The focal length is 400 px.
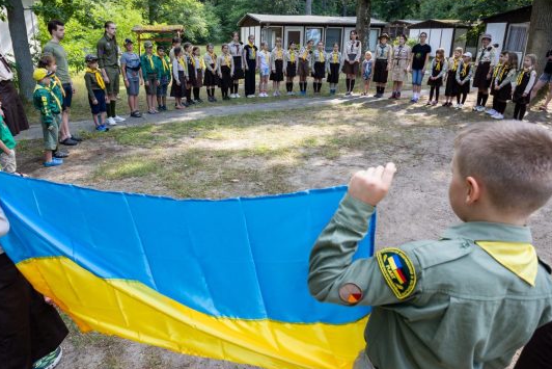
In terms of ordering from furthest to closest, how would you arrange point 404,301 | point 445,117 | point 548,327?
point 445,117, point 548,327, point 404,301

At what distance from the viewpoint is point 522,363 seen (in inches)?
70.1

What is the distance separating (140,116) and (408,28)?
84.7 feet

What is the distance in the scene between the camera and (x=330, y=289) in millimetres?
1236

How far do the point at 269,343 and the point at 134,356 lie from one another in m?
1.59

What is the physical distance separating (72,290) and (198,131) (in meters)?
7.04

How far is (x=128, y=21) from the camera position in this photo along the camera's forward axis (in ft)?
67.9

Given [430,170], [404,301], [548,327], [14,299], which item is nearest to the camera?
[404,301]

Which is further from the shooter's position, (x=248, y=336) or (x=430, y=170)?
(x=430, y=170)

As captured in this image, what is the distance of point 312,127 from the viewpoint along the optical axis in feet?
31.2

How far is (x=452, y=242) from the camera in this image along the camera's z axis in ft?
3.95

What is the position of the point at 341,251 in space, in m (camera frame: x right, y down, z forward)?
(0.19, 0.19, 1.22)

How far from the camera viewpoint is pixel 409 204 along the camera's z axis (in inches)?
217

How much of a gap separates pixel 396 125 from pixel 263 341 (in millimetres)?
8657

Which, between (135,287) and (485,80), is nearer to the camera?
(135,287)

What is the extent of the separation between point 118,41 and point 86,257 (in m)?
20.7

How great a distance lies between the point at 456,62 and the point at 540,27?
7.98ft

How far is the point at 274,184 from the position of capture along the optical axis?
590 centimetres

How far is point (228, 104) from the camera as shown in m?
12.3

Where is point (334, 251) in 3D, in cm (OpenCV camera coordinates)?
(17, 20, 124)

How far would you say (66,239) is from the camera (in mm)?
2036

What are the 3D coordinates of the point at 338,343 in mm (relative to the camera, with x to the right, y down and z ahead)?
(278, 710, 1890)

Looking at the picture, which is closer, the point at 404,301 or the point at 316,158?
the point at 404,301
